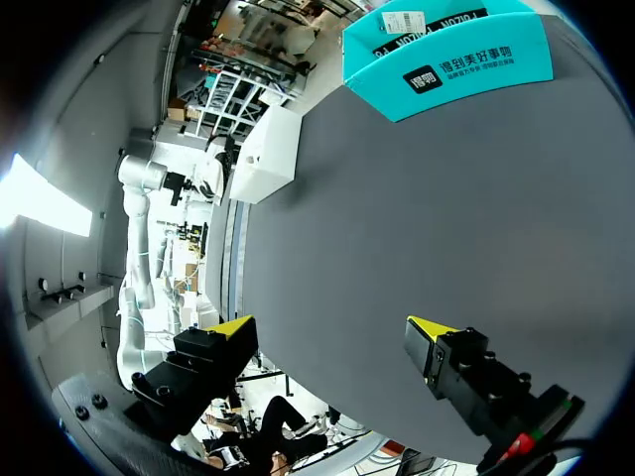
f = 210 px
From this vantage point, how far off is point (204, 241)? (Unit: centimeters)
Answer:
349.4 centimetres.
Estimate the distance between the camera and point (459, 98). (Unit: centimeters)
Answer:
26.8 centimetres.
distance camera point (218, 321)
(Unit: centimeters)
Answer:
392.3 centimetres.
